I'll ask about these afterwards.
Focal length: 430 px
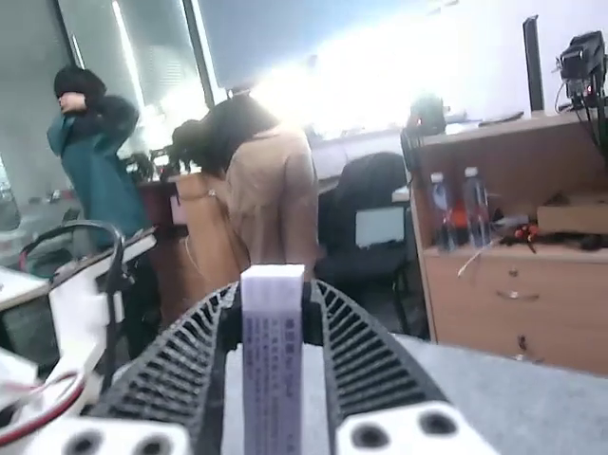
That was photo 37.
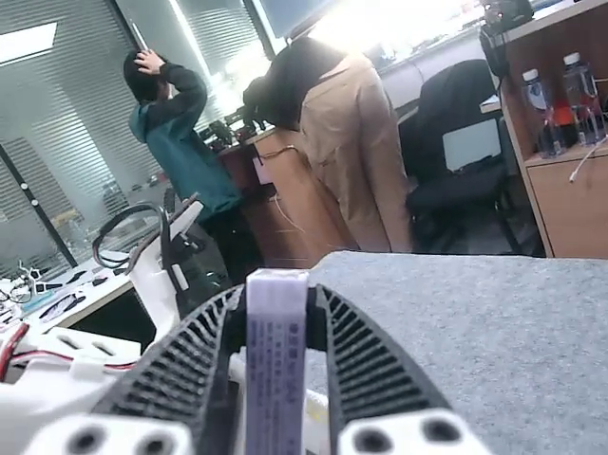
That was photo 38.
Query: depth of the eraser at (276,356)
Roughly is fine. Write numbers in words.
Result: Twelve centimetres
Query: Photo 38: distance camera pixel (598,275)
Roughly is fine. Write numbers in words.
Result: Forty-two centimetres
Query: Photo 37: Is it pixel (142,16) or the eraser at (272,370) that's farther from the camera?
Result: Pixel (142,16)
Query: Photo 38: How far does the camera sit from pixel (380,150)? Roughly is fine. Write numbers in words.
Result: One hundred forty-eight centimetres
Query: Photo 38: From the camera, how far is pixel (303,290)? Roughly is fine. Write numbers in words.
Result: Twelve centimetres
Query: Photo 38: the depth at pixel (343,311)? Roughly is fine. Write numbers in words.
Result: Eleven centimetres
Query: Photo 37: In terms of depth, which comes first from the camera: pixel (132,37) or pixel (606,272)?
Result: Pixel (606,272)
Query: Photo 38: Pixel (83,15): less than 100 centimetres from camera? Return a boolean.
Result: False
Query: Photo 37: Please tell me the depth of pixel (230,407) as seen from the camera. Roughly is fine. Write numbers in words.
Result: Forty-eight centimetres
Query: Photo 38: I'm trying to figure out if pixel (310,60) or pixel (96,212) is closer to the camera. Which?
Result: Pixel (310,60)
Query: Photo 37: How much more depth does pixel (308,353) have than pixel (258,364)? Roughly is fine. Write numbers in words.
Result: Forty-four centimetres
